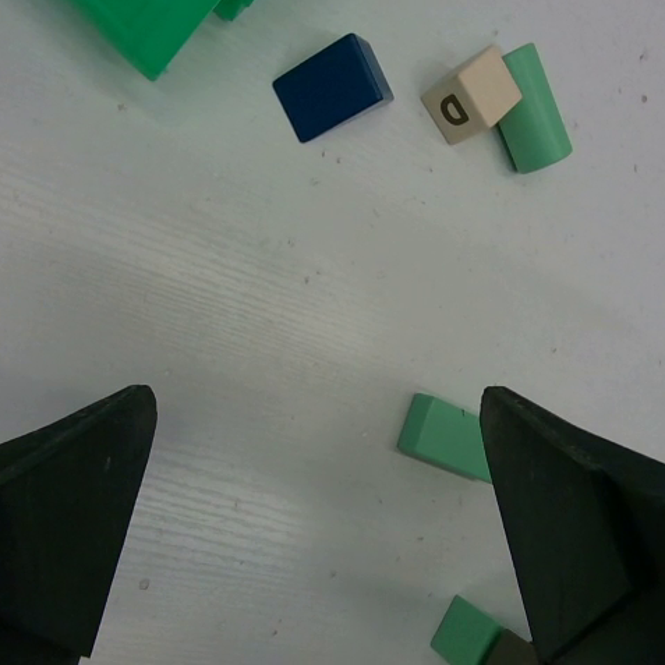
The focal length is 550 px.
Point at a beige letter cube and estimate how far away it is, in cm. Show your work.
Pixel: (480, 92)
Opposite edges: (456, 70), (493, 125)
Span in the image = √((493 - 456)² + (125 - 70)²) = 66 px
True span ≈ 3.0 cm
Depth = focal length · true span / span in the image = 550 · 3.0 / 66 = 25.0 cm
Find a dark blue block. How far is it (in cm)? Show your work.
Pixel: (338, 85)
Opposite edges: (316, 55), (347, 120)
Span in the image = √((347 - 316)² + (120 - 55)²) = 72 px
True span ≈ 2.9 cm
Depth = focal length · true span / span in the image = 550 · 2.9 / 72 = 22.2 cm
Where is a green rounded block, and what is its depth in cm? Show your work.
Pixel: (533, 128)
Opposite edges: (505, 55), (546, 166)
Span in the image = √((546 - 505)² + (166 - 55)²) = 118 px
True span ≈ 5.8 cm
Depth = focal length · true span / span in the image = 550 · 5.8 / 118 = 27.0 cm
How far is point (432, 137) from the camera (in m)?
0.275
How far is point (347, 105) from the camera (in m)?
0.232
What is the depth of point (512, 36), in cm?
29.8
